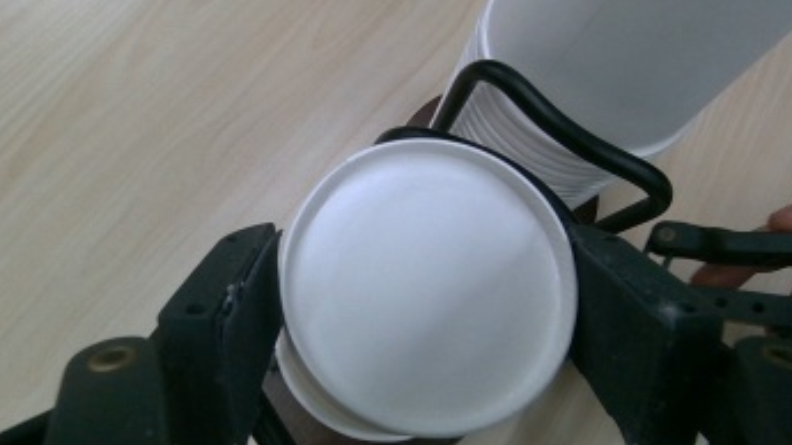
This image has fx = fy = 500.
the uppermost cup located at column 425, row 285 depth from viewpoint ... 88 millimeters
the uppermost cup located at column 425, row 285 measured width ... 52 millimeters
